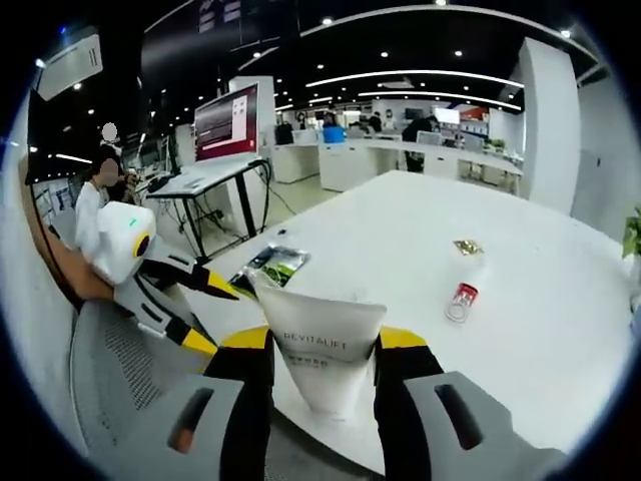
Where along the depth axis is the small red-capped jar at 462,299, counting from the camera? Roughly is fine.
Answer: Depth: 0.25 m.
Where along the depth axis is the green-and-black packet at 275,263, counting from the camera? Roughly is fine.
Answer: Depth: 0.42 m.
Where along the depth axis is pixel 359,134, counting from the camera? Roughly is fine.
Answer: Depth: 4.07 m.
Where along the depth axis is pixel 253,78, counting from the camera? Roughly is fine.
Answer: Depth: 3.61 m.
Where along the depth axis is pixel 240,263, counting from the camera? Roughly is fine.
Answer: Depth: 0.44 m.
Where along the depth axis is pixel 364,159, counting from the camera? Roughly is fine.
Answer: Depth: 2.68 m.
